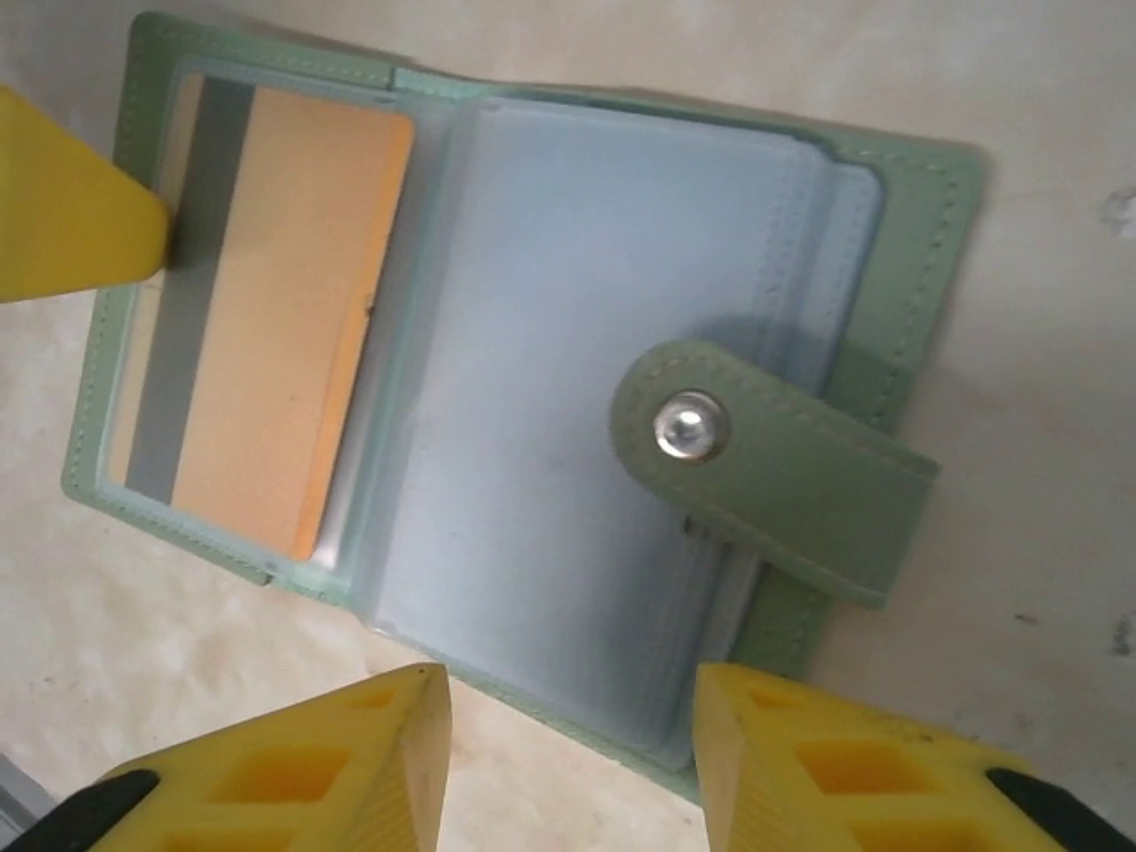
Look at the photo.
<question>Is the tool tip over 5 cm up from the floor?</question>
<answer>no</answer>
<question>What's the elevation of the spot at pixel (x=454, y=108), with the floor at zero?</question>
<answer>0.0 cm</answer>
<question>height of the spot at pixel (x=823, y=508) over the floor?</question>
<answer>1.5 cm</answer>
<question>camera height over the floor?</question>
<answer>11.1 cm</answer>
